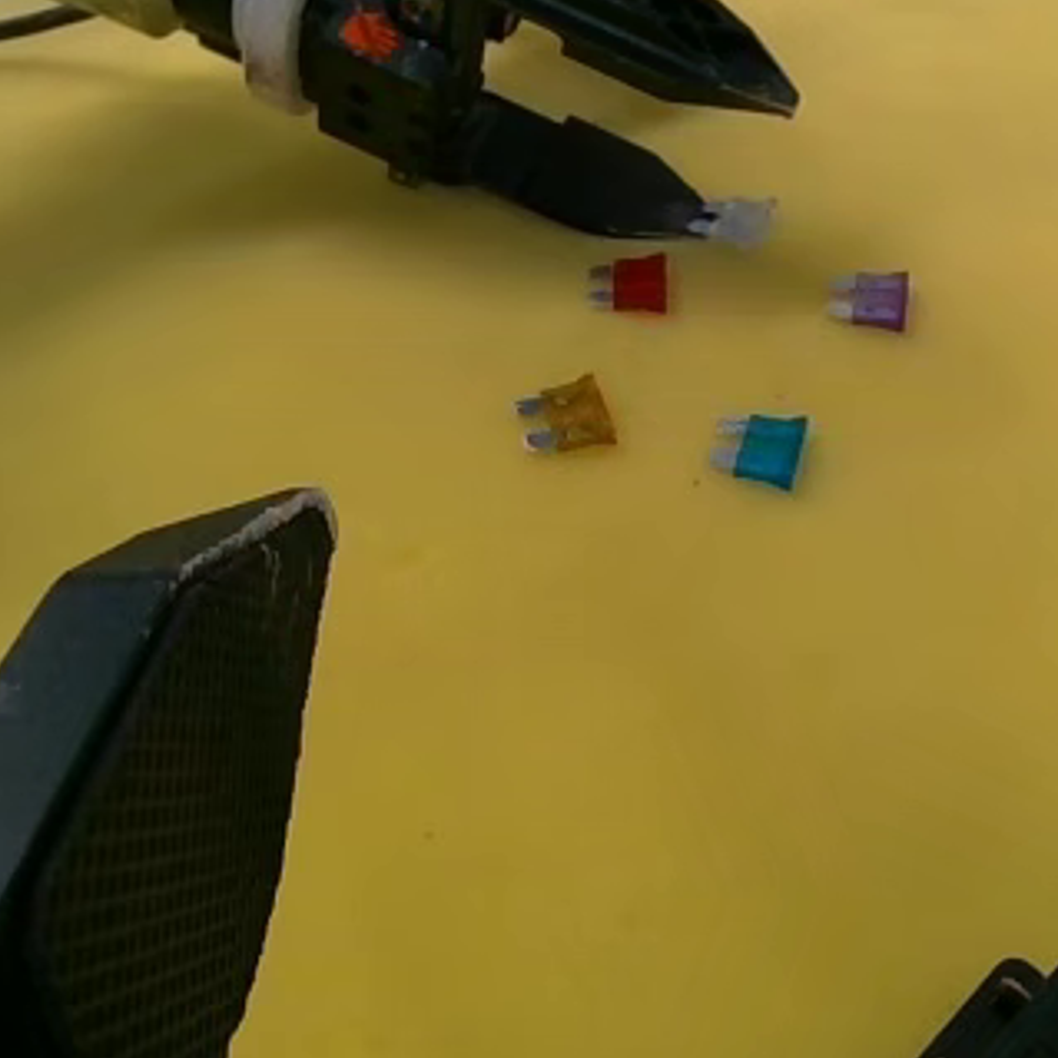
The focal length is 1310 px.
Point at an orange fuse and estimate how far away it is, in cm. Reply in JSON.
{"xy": [565, 412], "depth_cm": 27.7}
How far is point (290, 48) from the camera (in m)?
0.29
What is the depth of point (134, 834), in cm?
6.6
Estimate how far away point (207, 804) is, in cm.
7.5
